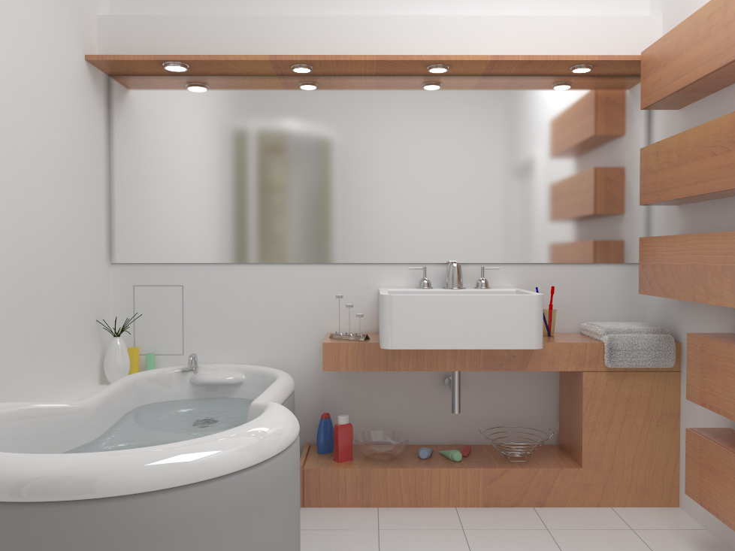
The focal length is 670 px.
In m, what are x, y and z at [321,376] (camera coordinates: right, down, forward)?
(-0.22, 0.49, 3.20)

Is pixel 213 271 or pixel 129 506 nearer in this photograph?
pixel 129 506

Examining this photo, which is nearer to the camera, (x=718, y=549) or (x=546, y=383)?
(x=718, y=549)

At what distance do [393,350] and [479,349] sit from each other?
39cm

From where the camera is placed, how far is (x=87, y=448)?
224cm

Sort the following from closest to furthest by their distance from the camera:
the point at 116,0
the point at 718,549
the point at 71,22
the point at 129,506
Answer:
the point at 129,506
the point at 718,549
the point at 71,22
the point at 116,0

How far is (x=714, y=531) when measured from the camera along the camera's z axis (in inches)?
101

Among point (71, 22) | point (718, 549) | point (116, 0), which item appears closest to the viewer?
point (718, 549)

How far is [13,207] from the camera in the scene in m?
2.32

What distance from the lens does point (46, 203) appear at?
2.55 m

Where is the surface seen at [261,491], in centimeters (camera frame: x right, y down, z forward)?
(-26, 52, 161)

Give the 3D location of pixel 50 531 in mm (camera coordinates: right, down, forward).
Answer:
(-642, 519, 1359)

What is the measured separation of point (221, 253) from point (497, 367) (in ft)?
4.55

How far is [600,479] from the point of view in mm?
2849

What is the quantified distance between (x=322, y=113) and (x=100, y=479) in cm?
216

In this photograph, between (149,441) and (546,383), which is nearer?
(149,441)

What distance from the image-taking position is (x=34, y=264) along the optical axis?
247cm

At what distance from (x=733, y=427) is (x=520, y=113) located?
5.34ft

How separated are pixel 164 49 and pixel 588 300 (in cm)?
229

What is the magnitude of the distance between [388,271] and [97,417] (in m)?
1.43

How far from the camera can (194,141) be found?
124 inches

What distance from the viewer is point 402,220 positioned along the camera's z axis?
125 inches

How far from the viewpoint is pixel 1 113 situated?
7.37 feet
